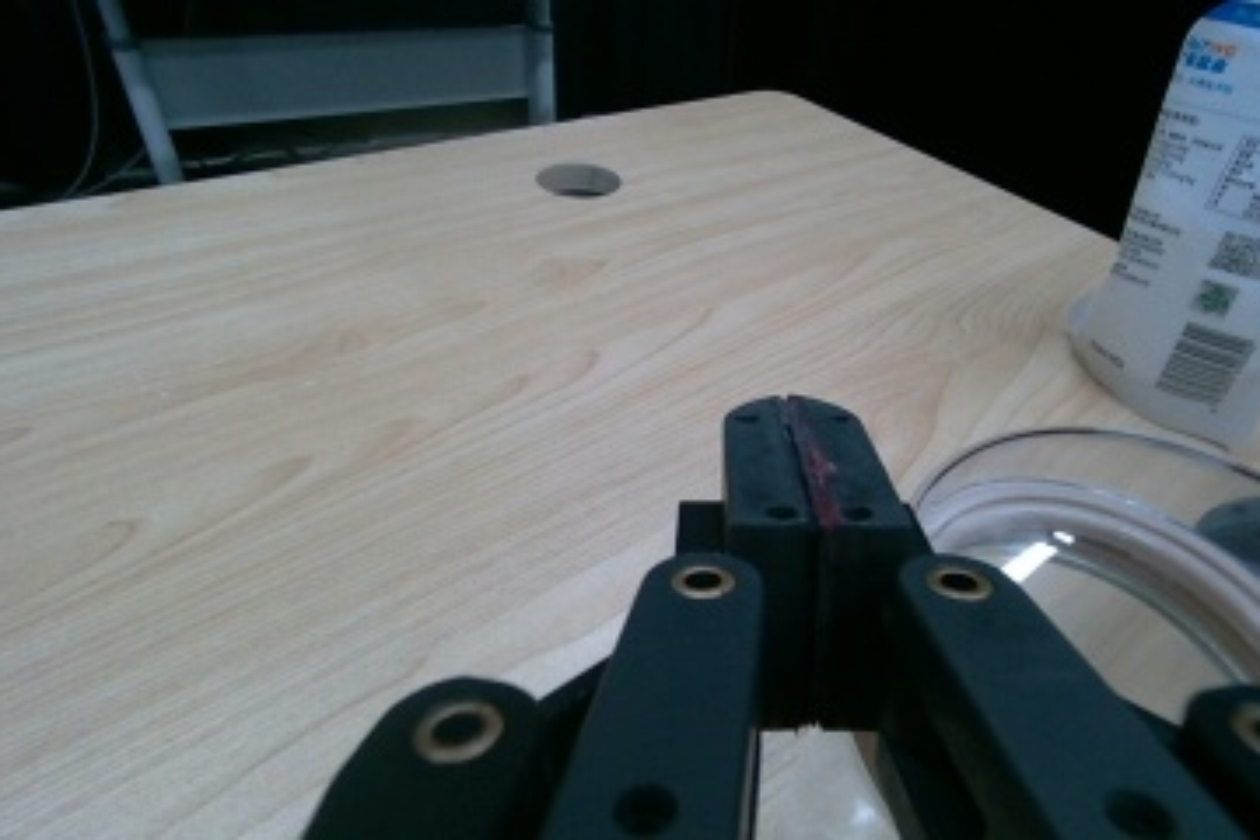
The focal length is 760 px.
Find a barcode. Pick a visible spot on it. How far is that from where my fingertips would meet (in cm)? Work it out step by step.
Where the fingertips would meet: at (776, 471), depth ≈ 11.4 cm
Barcode: at (1209, 358), depth ≈ 30.4 cm
Ahead = object depth − fingertip depth = 30.4 − 11.4 = 19.0 cm
Right of the fingertips ≈ 19.1 cm
Down from the fingertips ≈ -3.3 cm
Total distance = √(ahead² + right² + down²) = √(19.0² + 19.1² + (-3.3)²) = 27.1 cm
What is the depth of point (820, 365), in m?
0.331
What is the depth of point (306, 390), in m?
0.281
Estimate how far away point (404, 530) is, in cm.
23.7
